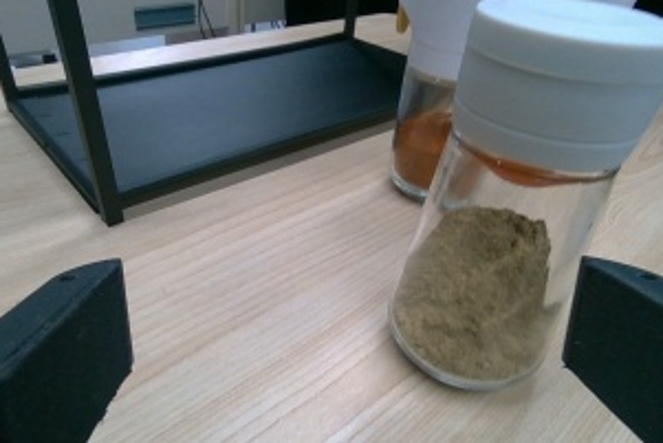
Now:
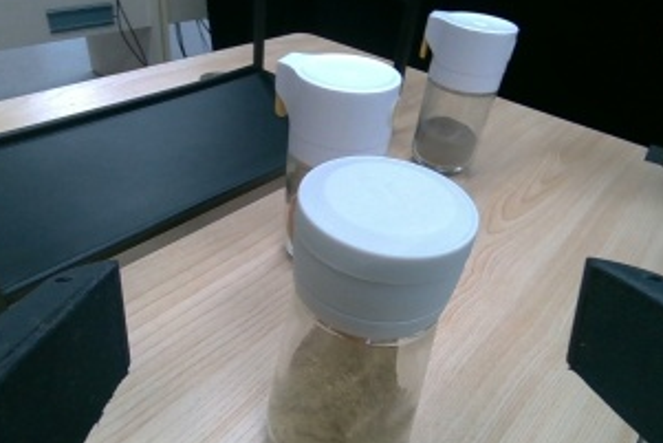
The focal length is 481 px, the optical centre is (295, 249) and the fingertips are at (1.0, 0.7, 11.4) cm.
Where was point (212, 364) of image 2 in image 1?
[323, 272]
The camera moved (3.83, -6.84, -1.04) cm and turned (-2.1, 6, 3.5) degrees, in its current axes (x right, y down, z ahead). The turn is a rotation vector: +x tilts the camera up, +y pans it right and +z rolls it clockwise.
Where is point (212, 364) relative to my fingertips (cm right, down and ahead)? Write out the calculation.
Same point in image 1: (323, 272)
Lens distortion: small
With the camera's turn undone = (323, 272) rotated by (2.1, -6, -3.5) degrees = (273, 254)
Disparity in y = 254 - 364 = -110 px
Pixels from centre = 254 - 249 = 5 px
Depth = (focal length · move down - pixels from centre · move ahead) / disparity = (481 · (-6.84) - 5 · (-1.04)) / (-110) = (-3290.04 - (-5.2)) / (-110) = -3284.84 / (-110) = 29.9 cm
Right of the camera = (x - centre x) · depth / focal length = (212 - 295) · 29.9 / 481 = -5.2 cm
Down from the camera = (y - centre y) · depth / focal length = (364 - 249) · 29.9 / 481 = 7.1 cm
Offset = (right, down, depth) - fingertips = (-5.2, 7.1, 29.9) - (1.0, 0.7, 11.4) = (-6.2, 6.4, 18.5) cm
Between the fingers? no
